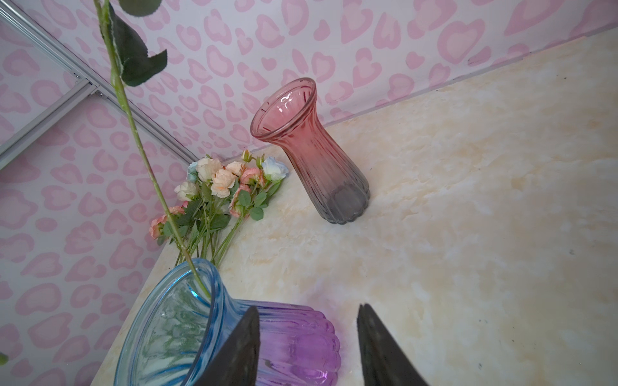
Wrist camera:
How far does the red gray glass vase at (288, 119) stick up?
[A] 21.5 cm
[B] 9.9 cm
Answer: [A]
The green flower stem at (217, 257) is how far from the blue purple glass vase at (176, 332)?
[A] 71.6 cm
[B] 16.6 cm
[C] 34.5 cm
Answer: [C]
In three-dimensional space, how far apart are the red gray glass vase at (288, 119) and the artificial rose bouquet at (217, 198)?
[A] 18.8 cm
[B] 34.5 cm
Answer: [B]
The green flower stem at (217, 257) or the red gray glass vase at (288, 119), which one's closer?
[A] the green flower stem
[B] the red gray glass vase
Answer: [B]
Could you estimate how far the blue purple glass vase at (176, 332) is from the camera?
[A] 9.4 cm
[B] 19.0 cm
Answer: [B]
